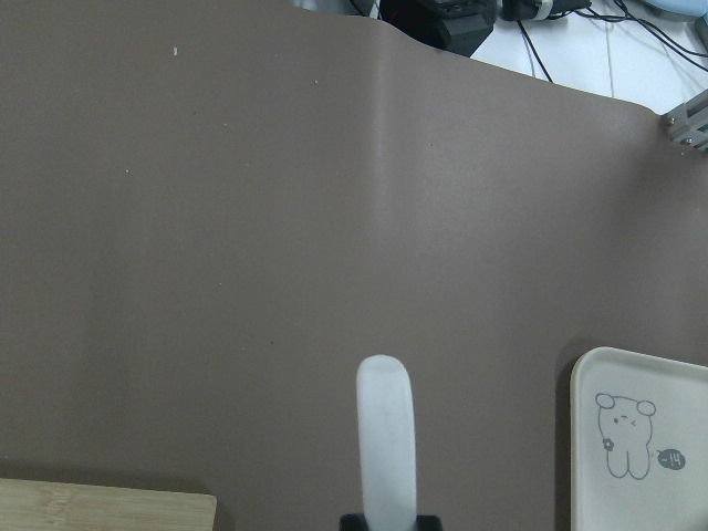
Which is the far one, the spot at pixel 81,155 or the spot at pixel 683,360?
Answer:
spot at pixel 683,360
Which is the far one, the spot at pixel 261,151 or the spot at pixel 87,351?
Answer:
spot at pixel 261,151
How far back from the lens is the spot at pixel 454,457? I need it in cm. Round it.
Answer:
37
